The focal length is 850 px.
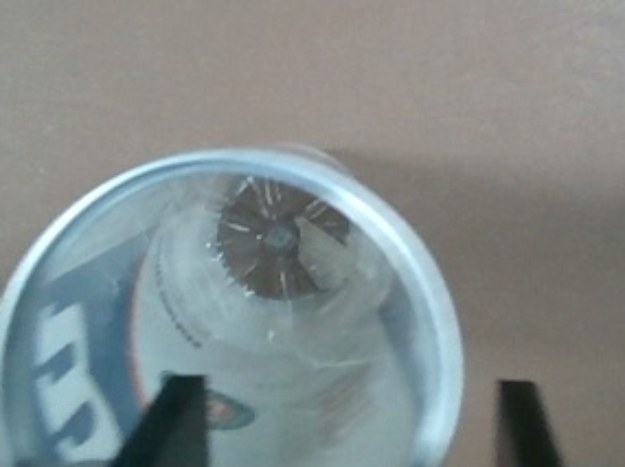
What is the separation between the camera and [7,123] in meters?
0.35

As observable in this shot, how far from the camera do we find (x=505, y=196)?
1.143 feet

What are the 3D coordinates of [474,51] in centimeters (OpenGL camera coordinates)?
(6.8, 7.6, -34.4)

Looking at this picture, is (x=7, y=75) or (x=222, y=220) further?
(x=7, y=75)

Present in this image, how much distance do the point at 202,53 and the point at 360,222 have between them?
0.17 metres

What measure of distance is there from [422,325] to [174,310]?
0.08m

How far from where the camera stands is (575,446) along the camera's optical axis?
35.5cm

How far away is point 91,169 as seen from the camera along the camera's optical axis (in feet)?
1.16

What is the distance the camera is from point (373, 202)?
20.3 cm

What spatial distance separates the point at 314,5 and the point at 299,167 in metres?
0.16

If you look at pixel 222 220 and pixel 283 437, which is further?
pixel 222 220

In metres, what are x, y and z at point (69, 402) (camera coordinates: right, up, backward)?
(-0.053, -0.036, -0.198)

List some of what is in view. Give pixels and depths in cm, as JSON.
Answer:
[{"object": "can", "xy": [224, 365], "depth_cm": 26.0}]

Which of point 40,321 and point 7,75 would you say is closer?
point 40,321

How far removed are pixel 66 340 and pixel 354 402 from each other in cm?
7.3

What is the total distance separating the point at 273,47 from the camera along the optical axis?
13.65 inches

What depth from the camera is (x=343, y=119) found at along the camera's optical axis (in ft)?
1.14

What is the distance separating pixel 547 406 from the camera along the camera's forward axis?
0.35 metres
